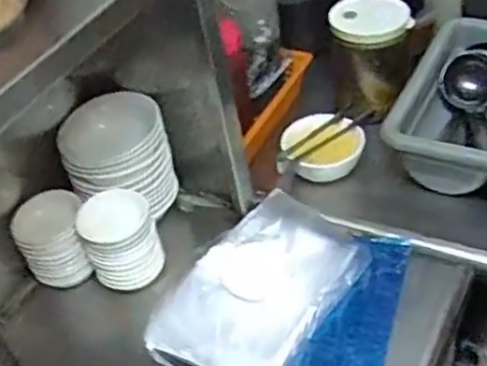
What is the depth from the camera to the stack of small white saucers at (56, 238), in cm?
74.0
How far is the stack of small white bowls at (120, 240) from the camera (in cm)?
72.1
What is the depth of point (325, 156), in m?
0.804
